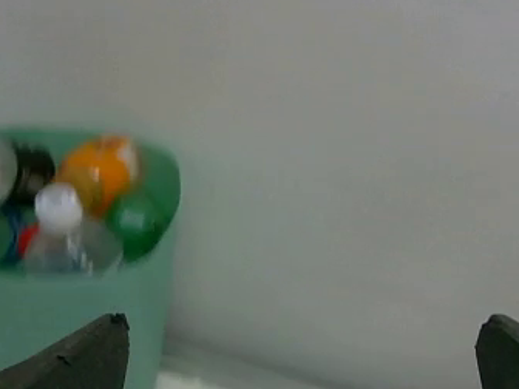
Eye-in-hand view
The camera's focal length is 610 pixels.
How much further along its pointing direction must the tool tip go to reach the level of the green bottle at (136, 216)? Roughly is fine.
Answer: About 0.27 m
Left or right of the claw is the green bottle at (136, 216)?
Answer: Left
